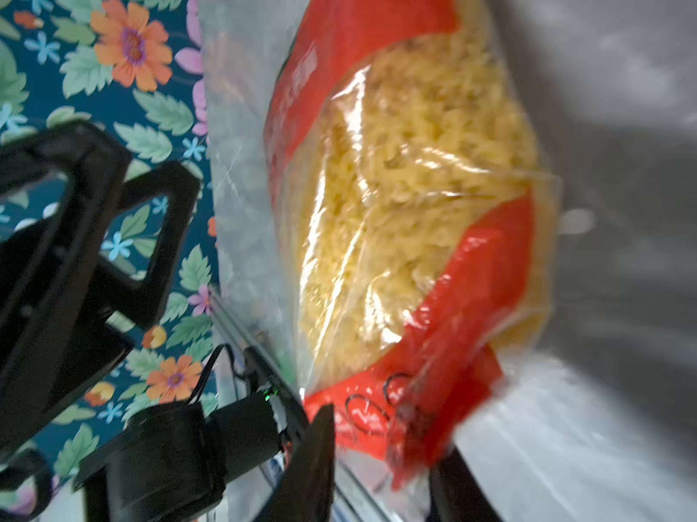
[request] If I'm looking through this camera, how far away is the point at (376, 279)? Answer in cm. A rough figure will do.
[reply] 9 centimetres
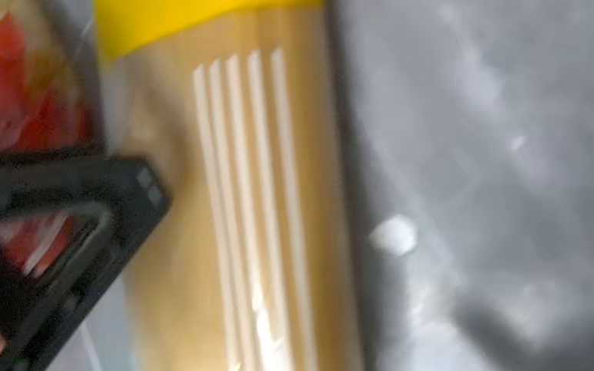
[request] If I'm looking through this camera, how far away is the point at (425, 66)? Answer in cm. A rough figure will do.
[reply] 12 centimetres
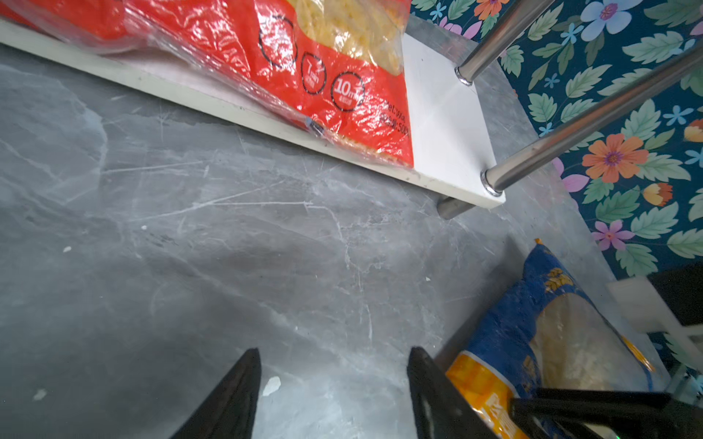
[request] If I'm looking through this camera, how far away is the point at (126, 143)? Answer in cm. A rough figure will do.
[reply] 19 centimetres
